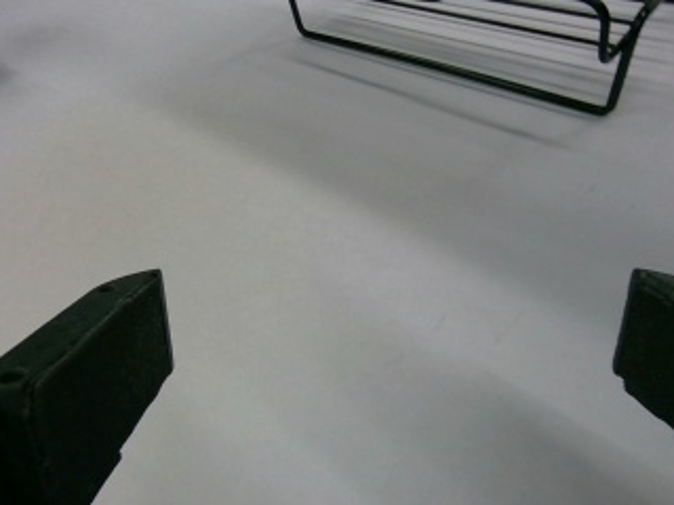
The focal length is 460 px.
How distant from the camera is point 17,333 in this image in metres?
0.189

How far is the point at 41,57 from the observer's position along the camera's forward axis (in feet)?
1.227

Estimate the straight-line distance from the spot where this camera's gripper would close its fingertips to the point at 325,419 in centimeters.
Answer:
5.3

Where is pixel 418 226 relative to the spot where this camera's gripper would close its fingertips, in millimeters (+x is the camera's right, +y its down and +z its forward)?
(21, -19, 69)

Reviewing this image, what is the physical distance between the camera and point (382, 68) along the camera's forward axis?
25.8cm

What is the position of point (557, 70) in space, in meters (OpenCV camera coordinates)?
(0.110, -0.091, 0.224)

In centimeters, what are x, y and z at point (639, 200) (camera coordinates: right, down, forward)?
(11.2, -1.9, 16.6)

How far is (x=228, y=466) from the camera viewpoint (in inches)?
5.40

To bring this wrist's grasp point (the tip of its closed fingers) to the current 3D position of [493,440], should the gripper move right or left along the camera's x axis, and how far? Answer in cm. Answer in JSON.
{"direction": "right", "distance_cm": 3.2}

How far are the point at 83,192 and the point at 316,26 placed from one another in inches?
7.20

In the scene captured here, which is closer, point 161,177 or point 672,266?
point 672,266

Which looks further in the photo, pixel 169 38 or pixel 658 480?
pixel 169 38

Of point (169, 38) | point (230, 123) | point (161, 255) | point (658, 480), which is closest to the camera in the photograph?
point (658, 480)

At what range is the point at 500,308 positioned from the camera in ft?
0.495

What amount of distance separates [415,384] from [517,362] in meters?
0.032

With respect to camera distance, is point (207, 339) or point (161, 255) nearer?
point (207, 339)

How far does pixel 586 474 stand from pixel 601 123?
14.8 centimetres

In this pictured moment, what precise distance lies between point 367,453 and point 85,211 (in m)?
0.186

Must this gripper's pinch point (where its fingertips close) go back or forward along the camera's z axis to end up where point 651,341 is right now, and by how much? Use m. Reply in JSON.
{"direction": "back", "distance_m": 0.033}

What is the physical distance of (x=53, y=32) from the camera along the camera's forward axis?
406 mm

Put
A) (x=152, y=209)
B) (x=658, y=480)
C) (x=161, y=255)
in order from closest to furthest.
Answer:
(x=658, y=480) < (x=161, y=255) < (x=152, y=209)

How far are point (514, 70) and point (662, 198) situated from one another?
0.104m

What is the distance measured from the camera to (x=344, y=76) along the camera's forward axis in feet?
0.857

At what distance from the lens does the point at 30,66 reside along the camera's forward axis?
366mm

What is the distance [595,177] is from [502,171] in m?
0.035

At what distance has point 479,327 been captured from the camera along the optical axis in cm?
14.9

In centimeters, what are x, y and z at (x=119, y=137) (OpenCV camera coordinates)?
(-12.8, -6.7, 27.0)
